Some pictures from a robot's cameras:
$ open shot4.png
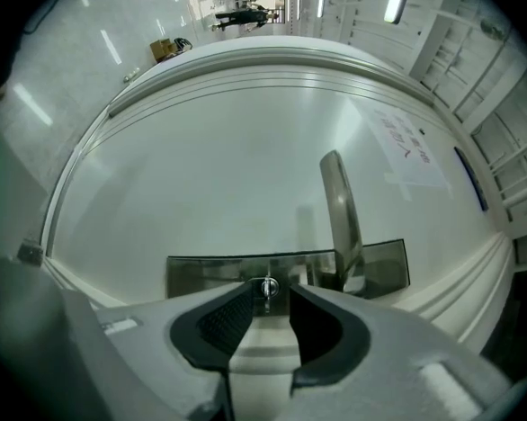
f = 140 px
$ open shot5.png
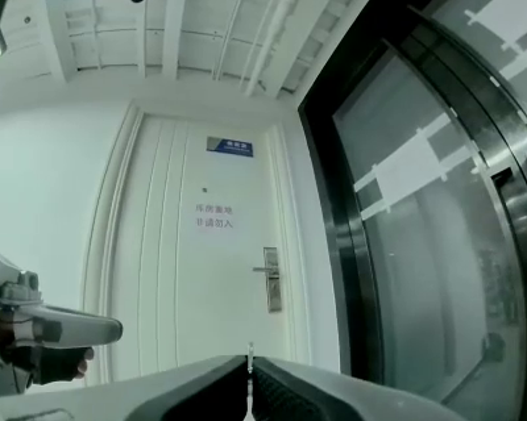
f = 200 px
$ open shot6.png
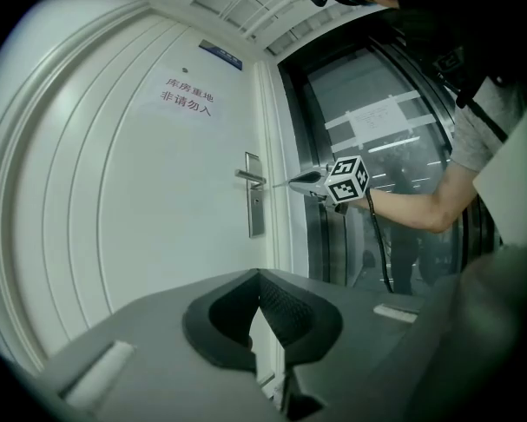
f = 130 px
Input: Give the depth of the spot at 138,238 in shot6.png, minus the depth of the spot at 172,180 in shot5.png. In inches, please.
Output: -29.9 inches
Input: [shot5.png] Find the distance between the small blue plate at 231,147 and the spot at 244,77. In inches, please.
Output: 30.6 inches
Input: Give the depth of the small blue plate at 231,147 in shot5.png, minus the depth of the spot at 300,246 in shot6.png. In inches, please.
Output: 23.0 inches
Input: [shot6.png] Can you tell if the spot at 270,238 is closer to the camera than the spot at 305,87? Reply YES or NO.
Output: YES
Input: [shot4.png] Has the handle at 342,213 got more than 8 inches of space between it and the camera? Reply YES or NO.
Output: NO
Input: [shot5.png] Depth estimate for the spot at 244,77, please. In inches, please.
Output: 60.2 inches
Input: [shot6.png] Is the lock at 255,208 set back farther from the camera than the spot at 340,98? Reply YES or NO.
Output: NO
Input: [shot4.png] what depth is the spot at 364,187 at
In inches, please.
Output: 6.8 inches
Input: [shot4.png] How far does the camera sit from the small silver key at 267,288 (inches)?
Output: 5.2 inches
